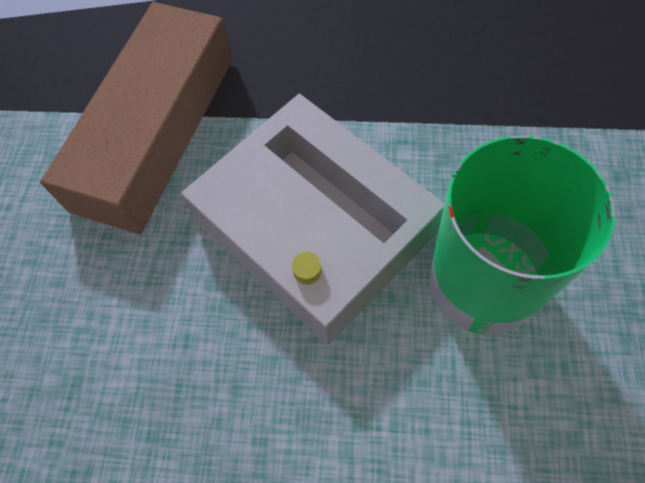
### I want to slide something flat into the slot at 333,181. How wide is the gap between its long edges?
Approximately 17 mm

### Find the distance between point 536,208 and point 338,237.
Approximately 89 mm

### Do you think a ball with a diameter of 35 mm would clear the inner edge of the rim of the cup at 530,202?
Yep

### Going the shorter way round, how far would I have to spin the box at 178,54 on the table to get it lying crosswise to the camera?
Approximately 71 deg

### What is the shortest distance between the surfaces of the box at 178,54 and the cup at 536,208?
Approximately 146 mm

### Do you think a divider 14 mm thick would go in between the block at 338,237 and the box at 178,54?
Yep

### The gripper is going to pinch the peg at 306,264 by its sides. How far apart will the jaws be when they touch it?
Approximately 13 mm

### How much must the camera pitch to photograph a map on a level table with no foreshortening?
Approximately 25 deg

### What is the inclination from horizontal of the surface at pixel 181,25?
Approximately 0 deg

